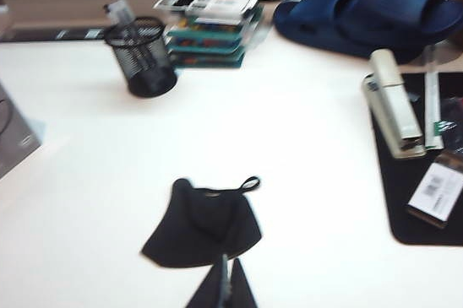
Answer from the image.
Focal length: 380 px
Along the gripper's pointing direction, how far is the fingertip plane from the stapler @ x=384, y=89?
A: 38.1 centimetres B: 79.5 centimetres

A

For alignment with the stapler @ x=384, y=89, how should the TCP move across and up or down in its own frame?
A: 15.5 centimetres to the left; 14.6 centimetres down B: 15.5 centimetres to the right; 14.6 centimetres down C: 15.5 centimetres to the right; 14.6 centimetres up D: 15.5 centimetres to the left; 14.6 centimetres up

B

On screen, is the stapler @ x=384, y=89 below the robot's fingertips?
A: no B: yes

A

